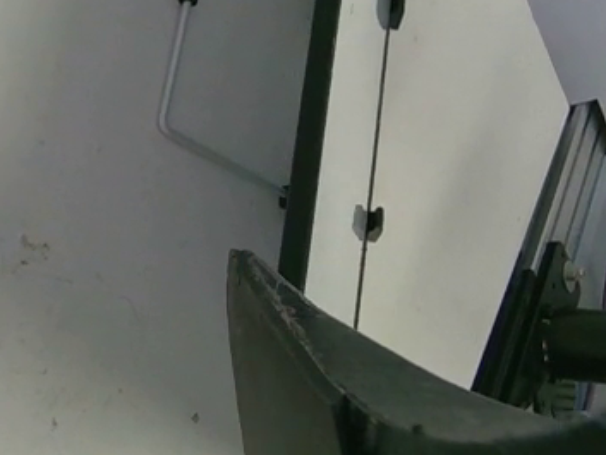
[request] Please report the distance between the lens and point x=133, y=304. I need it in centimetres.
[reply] 34.8 cm or so.
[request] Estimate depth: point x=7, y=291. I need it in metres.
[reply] 0.292 m, roughly.
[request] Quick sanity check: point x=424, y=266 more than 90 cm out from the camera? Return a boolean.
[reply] False
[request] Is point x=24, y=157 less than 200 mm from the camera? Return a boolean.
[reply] False
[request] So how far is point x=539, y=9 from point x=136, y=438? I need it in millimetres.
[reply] approx 673 mm
